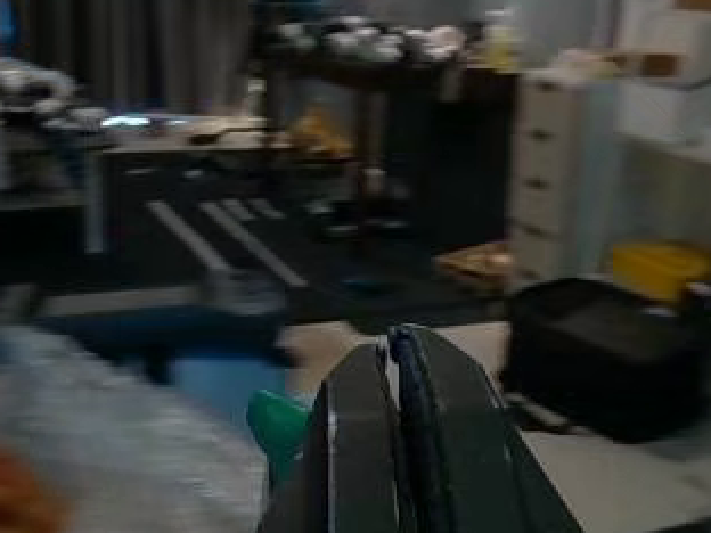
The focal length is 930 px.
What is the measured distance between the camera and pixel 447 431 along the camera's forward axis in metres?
0.087

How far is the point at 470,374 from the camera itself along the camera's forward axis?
10.0cm

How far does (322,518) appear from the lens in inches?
3.02

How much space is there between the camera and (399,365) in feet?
0.344

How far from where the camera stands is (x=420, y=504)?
8.1cm
